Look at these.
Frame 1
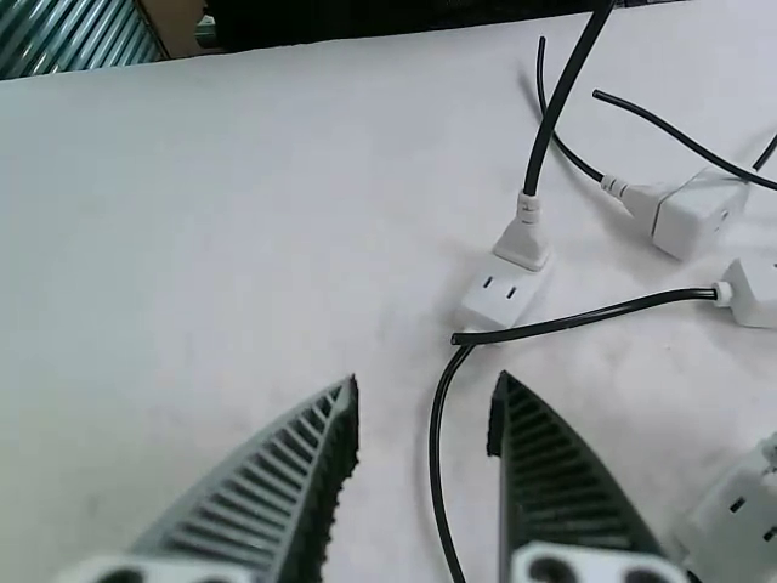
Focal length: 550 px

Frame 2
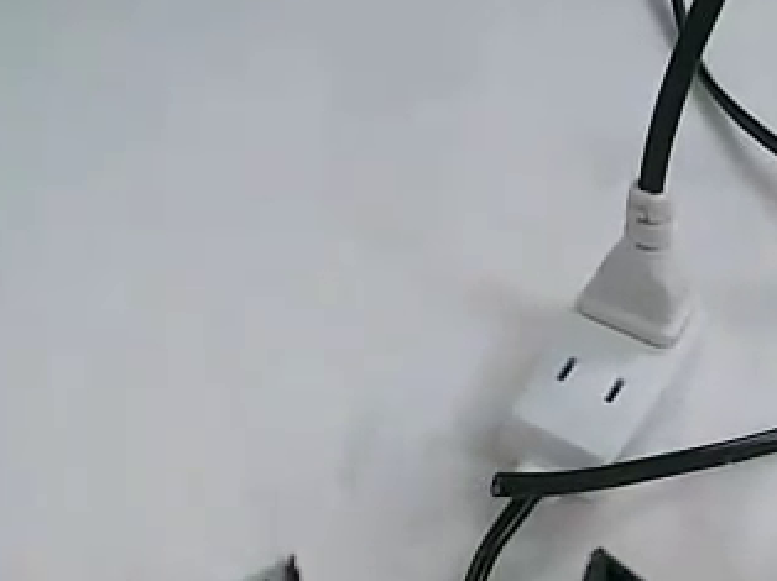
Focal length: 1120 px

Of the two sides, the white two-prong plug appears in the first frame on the right.
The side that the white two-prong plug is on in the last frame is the right.
